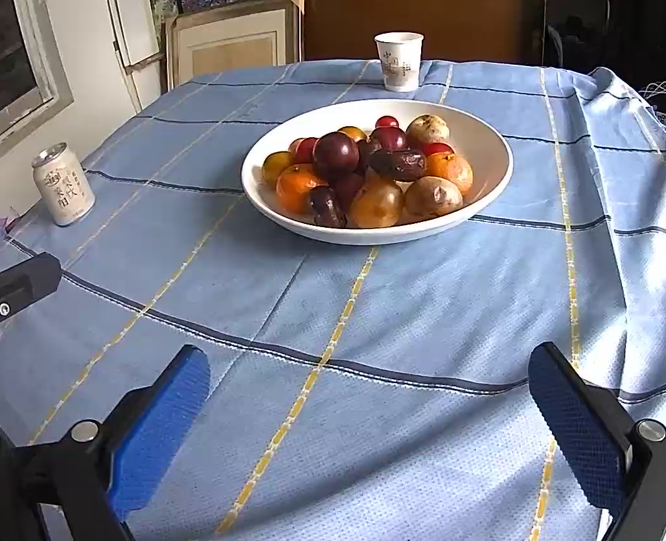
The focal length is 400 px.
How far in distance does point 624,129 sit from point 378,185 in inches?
14.97

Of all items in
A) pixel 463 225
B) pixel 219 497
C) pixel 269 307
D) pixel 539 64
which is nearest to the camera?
pixel 219 497

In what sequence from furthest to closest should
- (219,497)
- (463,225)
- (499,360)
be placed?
(463,225)
(499,360)
(219,497)

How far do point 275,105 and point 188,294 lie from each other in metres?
0.383

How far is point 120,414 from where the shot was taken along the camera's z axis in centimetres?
7.8

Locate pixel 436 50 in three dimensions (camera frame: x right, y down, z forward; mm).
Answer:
(347, -756, 1188)

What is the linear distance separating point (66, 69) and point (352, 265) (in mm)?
1480

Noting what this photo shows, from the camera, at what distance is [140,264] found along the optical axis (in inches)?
13.62

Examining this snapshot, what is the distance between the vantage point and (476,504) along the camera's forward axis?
0.548ft

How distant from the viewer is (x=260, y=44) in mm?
1315

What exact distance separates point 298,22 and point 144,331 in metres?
1.332

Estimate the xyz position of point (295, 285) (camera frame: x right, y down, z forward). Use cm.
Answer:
(-2.8, 1.2, 30.1)

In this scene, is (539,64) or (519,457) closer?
(519,457)

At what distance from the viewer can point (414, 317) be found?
26.6cm

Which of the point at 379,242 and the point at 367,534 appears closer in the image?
the point at 367,534

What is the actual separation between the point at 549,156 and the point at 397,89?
0.899 feet

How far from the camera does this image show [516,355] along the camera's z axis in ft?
0.751

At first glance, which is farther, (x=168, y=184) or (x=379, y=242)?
(x=168, y=184)

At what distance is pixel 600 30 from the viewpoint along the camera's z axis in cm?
85.6

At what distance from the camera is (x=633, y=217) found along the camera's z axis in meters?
0.291

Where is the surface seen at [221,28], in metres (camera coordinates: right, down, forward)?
(-0.467, -0.940, 1.323)

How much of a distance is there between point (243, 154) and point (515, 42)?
1.110 meters

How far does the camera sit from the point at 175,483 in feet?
0.633
